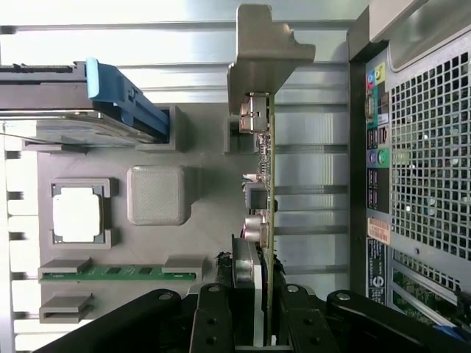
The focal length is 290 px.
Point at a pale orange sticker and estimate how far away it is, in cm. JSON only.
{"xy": [378, 228], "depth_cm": 24.5}
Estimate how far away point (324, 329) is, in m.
0.081
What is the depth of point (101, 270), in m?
0.266
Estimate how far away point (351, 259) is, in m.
0.271
